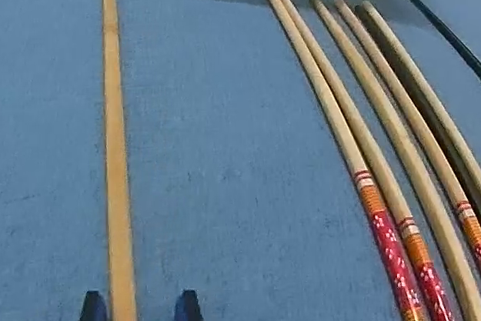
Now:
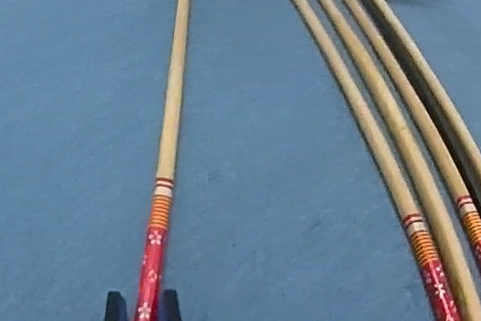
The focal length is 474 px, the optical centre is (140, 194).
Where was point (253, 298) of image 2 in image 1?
[269, 293]
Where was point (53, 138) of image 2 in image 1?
[69, 138]
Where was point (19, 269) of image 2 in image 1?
[37, 263]
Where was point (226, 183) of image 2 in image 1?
[239, 185]
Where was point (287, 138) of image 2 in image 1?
[296, 145]
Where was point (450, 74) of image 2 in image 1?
[446, 90]
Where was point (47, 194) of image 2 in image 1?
[64, 191]
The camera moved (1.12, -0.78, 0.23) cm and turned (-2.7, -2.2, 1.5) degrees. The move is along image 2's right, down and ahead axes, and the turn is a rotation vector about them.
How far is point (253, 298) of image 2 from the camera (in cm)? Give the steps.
In image 1: (269, 293)
Lens distortion: too large to triangulate
Depth ≈ 12.9 cm
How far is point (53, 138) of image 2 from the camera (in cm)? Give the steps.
In image 1: (69, 138)
Lens distortion: small
Without the rotation = (69, 138) rotated by (2.7, 2.2, -1.5) degrees = (85, 117)
Disparity in x = 85 - 53 = 32 px
Pixels from centre = 85 - 140 = -55 px
Depth = (focal length * move right - pixels from centre * move ahead) / disparity = (474 * 1.12 - (-55) * 0.23) / 32 = (530.88 - (-12.65)) / 32 = 543.53 / 32 = 17.0 cm
